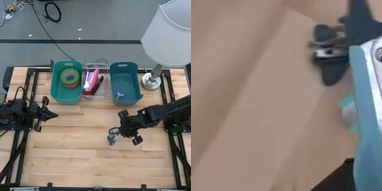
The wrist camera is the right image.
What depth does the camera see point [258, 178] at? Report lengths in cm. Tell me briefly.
From where the picture was taken, point [258, 178] is about 20.6 centimetres away.
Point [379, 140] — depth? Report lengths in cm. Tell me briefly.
Measured from the camera, point [379, 140] is 9.7 centimetres away.
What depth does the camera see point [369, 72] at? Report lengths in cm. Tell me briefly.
The z-distance from the camera to point [369, 72] is 10.5 centimetres.
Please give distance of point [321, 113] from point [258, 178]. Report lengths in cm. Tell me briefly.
From point [321, 113] to point [258, 178] it is 5.2 centimetres.
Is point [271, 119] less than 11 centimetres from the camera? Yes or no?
No
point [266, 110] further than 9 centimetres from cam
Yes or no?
Yes
